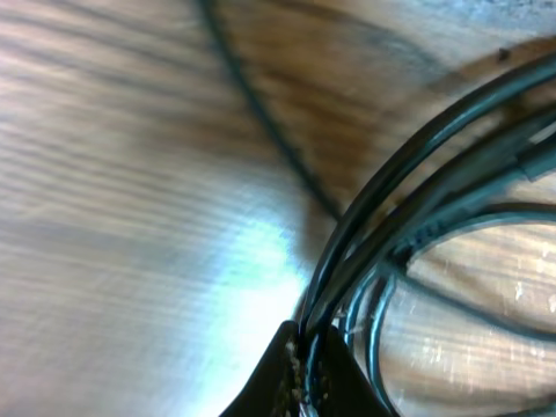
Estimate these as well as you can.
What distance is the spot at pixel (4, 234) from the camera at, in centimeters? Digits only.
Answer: 11.8
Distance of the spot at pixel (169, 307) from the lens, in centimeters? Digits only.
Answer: 12.5
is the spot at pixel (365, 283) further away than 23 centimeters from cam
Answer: No
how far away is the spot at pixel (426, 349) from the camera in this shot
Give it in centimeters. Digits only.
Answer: 12.2
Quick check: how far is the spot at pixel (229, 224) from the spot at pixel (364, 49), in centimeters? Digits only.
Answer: 5.7
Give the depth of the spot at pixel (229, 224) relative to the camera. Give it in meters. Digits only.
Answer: 0.107
